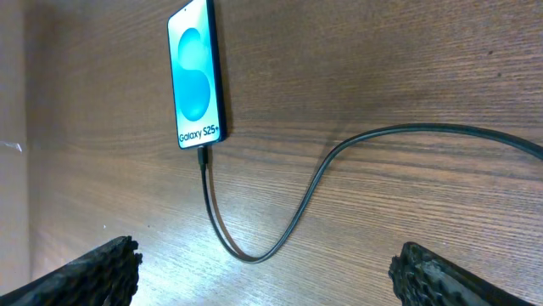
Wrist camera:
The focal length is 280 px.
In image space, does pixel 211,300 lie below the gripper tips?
yes
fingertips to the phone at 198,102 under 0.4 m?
yes
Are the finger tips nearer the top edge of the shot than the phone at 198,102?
no
